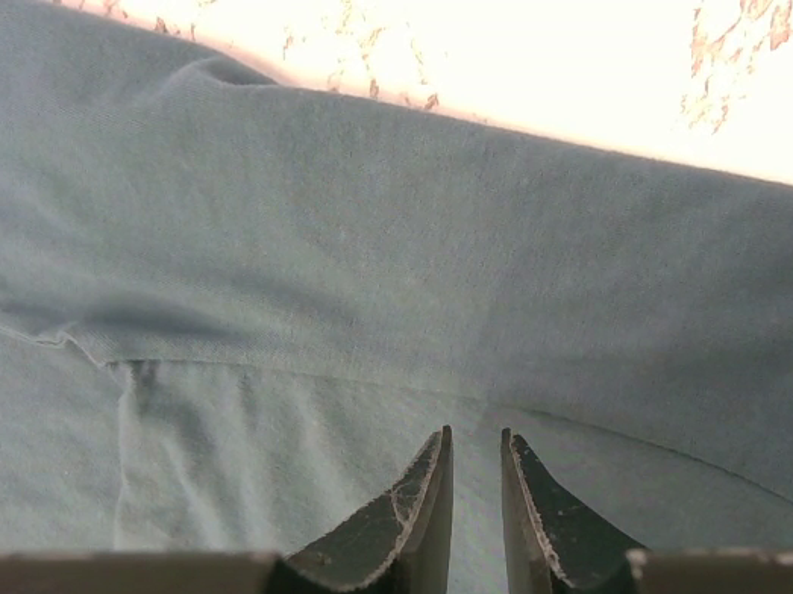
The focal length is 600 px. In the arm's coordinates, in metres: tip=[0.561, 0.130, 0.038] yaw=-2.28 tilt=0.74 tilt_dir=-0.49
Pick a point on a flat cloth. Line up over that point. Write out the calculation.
Flat cloth: at (454, 259)
Spot straight below the gripper: (491, 426)
Offset right in the picture: about -0.010 m
Offset up in the picture: about 0.047 m
Picture right, in the arm's axes = (cos(yaw), sin(yaw)) = (cos(-2.28), sin(-2.28)) = (-0.651, -0.759)
Picture up, in the arm's axes = (-sin(yaw), cos(yaw)) = (0.759, -0.651)
Move = offset right * picture right + offset up * picture up = -0.010 * (-0.651, -0.759) + 0.047 * (0.759, -0.651) = (0.042, -0.023) m
New position = tip + move = (0.561, 0.130) + (0.042, -0.023) = (0.603, 0.107) m
Length of the move = sqrt(0.042^2 + (-0.023)^2) = 0.048 m
Lined up before moving (within 0.02 m)? 0.048 >= 0.02, so no
